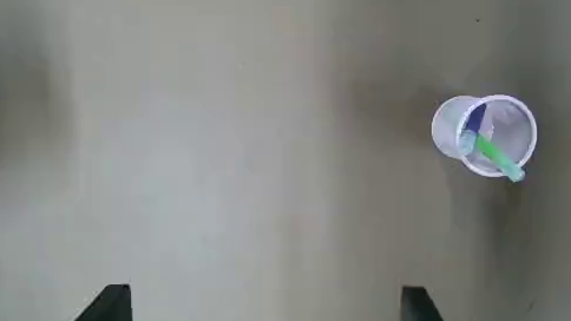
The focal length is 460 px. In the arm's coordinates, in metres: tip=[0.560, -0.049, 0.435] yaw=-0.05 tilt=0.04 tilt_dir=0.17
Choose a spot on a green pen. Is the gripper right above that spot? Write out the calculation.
Green pen: at (497, 157)
Where the gripper would land: (277, 144)
Offset right in the picture ≈ 0.239 m
Offset up in the picture ≈ -0.004 m
Picture right, in the arm's axes = (cos(yaw), sin(yaw)) = (cos(-0.05), sin(-0.05)) = (0.999, -0.050)
Picture up, in the arm's axes = (-sin(yaw), cos(yaw)) = (0.050, 0.999)
Move = offset right · picture right + offset up · picture up = 0.239 · (0.999, -0.050) + (-0.004) · (0.050, 0.999) = (0.239, -0.016) m
New position = tip + move = (0.560, -0.049) + (0.239, -0.016) = (0.799, -0.065) m
Length of the move = √(0.239² + (-0.016)²) = 0.240 m
Lined up (within 0.02 m)? 0.240 ≥ 0.02, so no
